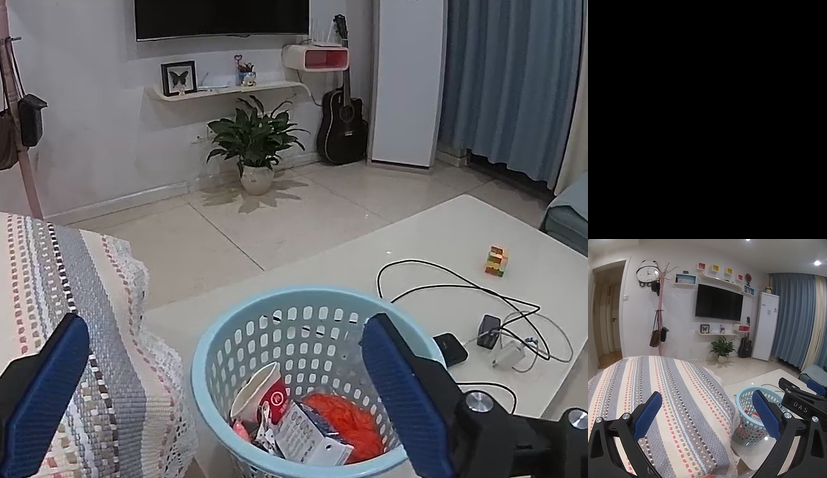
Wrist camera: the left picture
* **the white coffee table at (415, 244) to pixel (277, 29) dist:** 161.6 cm
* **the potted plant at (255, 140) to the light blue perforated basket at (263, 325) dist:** 168.1 cm
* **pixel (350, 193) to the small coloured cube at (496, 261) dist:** 142.9 cm
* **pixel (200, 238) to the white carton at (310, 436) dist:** 156.1 cm
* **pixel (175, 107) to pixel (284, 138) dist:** 61.6 cm
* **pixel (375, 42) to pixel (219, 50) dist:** 107.1 cm
